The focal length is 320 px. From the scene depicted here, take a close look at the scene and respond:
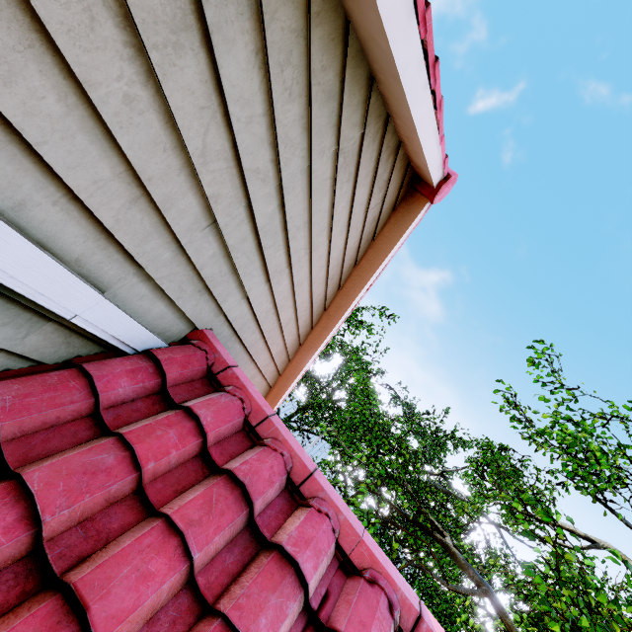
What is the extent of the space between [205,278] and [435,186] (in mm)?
2489

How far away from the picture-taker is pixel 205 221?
187cm

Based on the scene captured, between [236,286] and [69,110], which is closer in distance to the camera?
[69,110]

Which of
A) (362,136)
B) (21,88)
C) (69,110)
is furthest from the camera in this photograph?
(362,136)

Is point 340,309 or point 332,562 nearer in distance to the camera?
point 332,562

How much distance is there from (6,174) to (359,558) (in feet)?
8.61

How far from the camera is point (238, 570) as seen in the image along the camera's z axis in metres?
1.64

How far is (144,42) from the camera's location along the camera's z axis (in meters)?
1.08

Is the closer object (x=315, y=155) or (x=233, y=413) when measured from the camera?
(x=315, y=155)

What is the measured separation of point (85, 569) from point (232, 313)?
190cm

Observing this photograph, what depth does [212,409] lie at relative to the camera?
217 centimetres

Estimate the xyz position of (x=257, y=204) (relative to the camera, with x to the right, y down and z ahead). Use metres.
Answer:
(-0.38, -0.72, 2.05)

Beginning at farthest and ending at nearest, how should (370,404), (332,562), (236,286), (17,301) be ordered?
1. (370,404)
2. (236,286)
3. (332,562)
4. (17,301)

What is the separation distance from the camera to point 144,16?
40.8 inches

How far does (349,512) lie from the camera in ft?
7.32

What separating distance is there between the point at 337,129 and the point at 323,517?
255 centimetres

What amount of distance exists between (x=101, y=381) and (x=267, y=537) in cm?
133

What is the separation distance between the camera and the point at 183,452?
1879 mm

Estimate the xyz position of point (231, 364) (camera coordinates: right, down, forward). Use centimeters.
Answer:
(-69, 40, 259)

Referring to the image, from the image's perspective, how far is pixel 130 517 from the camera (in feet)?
5.08

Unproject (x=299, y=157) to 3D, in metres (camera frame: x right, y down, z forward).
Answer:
(-0.10, -1.01, 2.01)

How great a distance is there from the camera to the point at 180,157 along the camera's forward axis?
148 cm

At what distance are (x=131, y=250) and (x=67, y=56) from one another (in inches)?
32.9
